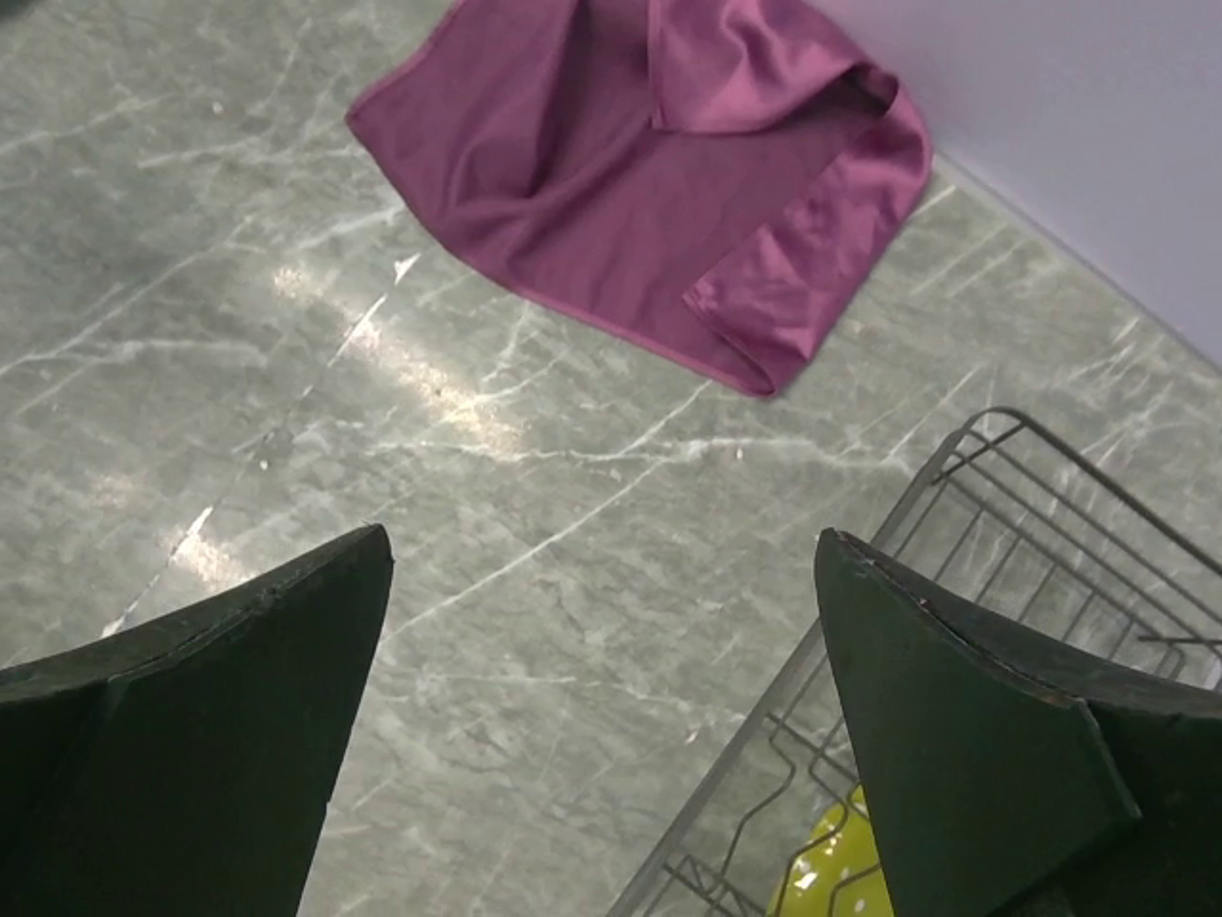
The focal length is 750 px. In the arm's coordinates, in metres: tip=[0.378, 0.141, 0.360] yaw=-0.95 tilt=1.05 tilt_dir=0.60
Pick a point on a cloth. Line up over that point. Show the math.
Cloth: pixel (690, 176)
Spot straight below the gripper: (597, 572)
Error right in the picture ~ 0.063 m
Error up in the picture ~ 0.277 m
Picture right, in the arm's axes = (cos(yaw), sin(yaw)) = (cos(-0.95), sin(-0.95)) = (0.582, -0.813)
Picture up, in the arm's axes = (-sin(yaw), cos(yaw)) = (0.813, 0.582)
Move = error right * picture right + error up * picture up = 0.063 * (0.582, -0.813) + 0.277 * (0.813, 0.582) = (0.262, 0.110) m
New position = tip + move = (0.378, 0.141) + (0.262, 0.110) = (0.640, 0.251) m
Length of the move = sqrt(0.262**2 + 0.110**2) = 0.284 m
Lined up before moving (within 0.02 m)? 0.284 >= 0.02, so no
